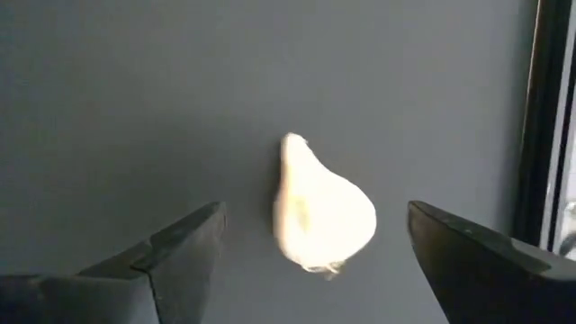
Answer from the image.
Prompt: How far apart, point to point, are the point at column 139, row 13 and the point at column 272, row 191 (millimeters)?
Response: 108

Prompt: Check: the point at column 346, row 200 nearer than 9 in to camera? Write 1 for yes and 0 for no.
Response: 1

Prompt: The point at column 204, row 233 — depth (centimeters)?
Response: 8.4

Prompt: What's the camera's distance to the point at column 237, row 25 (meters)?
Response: 0.149

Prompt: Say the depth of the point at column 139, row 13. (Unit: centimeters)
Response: 13.6

